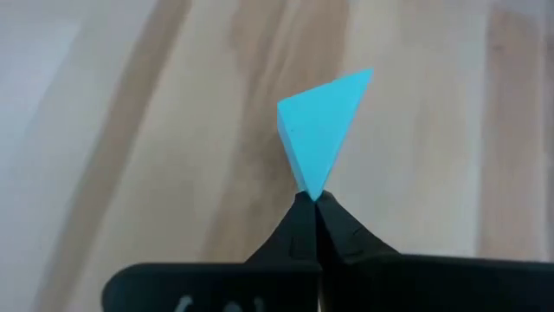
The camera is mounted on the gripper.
distance camera to the spot at (278, 207) = 4.7 in
deeper object, the spot at (525, 73) vs the spot at (28, 119) = the spot at (525, 73)
nearest to cam (the spot at (510, 73)|the spot at (181, 97)) = the spot at (181, 97)
range the spot at (510, 73) to the spot at (278, 207) = 6.0 in
the spot at (25, 120) distance to camera = 4.3 in
